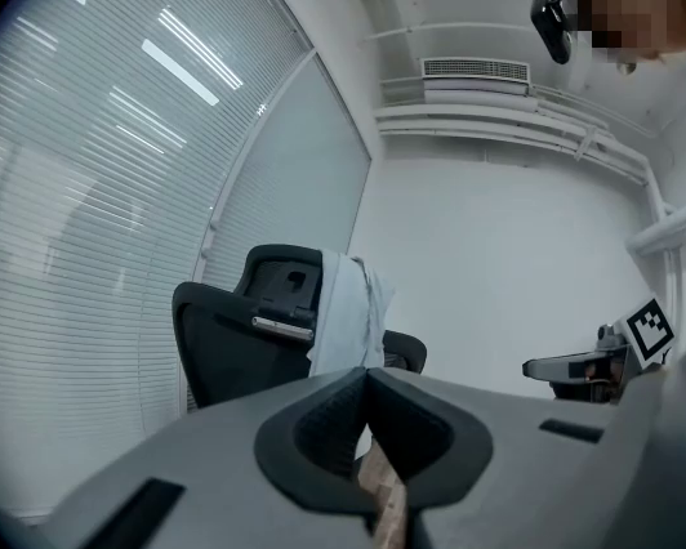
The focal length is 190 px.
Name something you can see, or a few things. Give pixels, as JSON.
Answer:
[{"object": "chair", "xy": [245, 330]}]

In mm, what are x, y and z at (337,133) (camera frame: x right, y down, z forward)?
(-64, -1006, 1218)

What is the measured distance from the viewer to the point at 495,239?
4.592 feet

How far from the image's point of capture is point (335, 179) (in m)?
1.332

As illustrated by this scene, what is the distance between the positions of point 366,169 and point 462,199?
96.7 centimetres

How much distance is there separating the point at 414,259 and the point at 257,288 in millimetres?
1500

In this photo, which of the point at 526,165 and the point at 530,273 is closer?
the point at 530,273

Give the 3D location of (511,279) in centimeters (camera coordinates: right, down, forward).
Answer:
(141.3, 3.7, 129.0)

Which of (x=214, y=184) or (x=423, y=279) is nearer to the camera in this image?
(x=214, y=184)

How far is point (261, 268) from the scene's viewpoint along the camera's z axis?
1.343 ft

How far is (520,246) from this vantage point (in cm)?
129.6

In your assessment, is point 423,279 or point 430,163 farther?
point 430,163

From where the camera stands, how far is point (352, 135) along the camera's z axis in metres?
1.394

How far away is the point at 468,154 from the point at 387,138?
94.1 centimetres

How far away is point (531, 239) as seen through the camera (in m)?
1.259

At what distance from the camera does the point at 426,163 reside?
182.0 centimetres

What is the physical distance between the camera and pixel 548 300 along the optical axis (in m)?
1.113

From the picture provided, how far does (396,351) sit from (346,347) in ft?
0.355
